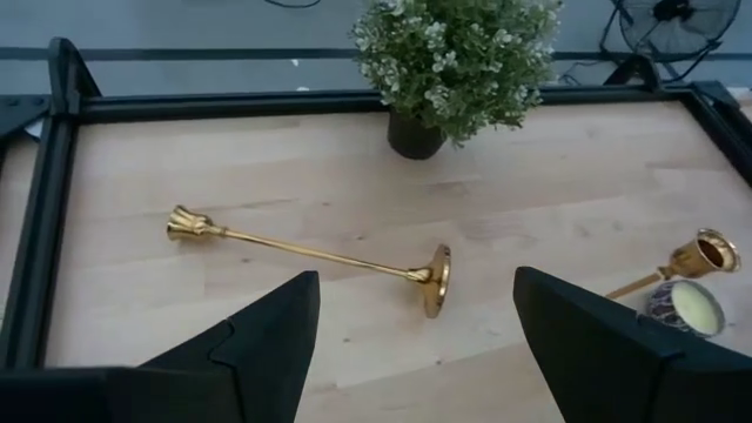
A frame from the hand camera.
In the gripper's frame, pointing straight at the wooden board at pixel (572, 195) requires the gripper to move down.
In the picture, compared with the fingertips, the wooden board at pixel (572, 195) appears higher.
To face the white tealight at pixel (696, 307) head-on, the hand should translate 31.2cm to the right and 16.3cm down.
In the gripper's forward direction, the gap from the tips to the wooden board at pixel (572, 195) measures 35.4cm.
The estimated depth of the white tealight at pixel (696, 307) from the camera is 38.3cm.
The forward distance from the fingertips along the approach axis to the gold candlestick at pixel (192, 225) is 21.6cm.
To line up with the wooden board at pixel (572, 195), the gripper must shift right.
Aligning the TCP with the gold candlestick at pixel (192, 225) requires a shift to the left.
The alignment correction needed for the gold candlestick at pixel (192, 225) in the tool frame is 17.7cm to the left and 6.8cm down.
